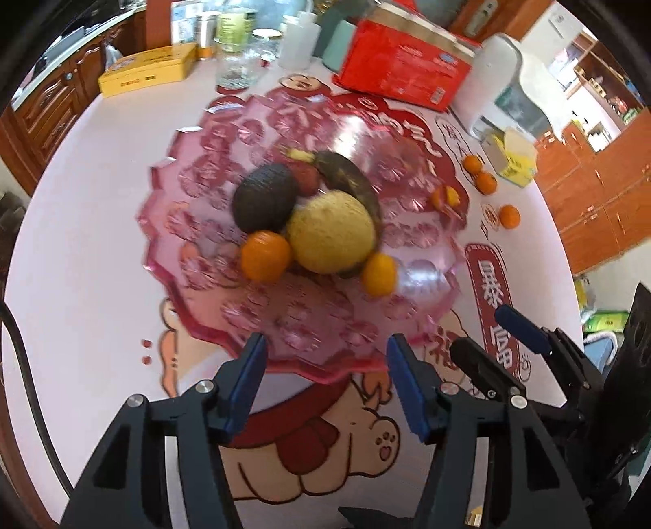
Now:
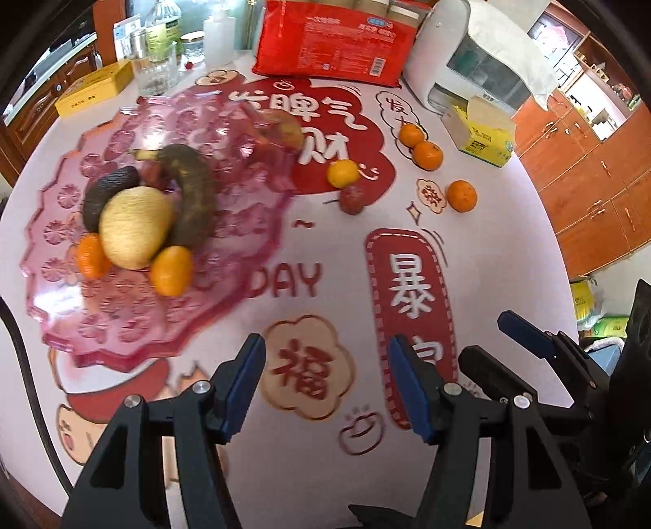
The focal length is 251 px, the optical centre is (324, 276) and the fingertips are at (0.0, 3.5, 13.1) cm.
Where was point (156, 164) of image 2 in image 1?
[312, 168]
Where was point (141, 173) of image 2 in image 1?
[295, 175]
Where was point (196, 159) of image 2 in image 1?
[358, 171]
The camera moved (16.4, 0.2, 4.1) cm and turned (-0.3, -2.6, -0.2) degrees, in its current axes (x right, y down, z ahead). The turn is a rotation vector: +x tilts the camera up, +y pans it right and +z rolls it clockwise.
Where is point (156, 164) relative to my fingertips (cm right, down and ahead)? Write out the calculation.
Same point in image 1: (312, 168)
Lens distortion: too large to triangulate
Depth ≈ 18.8 cm
Right of the camera ≈ -16.5 cm
Down from the camera ≈ -11.0 cm
From the fingertips = (right, down, depth) - fingertips = (-16.5, -11.0, 18.8) - (0.0, 3.5, 13.1) = (-16.5, -14.5, 5.7) cm
Is that point where the fingertips would close? no
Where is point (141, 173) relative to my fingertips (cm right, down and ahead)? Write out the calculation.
Same point in image 1: (295, 175)
Lens distortion: too large to triangulate
Depth ≈ 18.9 cm
Right of the camera ≈ -18.6 cm
Down from the camera ≈ -10.5 cm
From the fingertips = (right, down, depth) - fingertips = (-18.6, -10.5, 18.9) - (0.0, 3.5, 13.1) = (-18.6, -14.0, 5.8) cm
Is that point where the fingertips would close? no
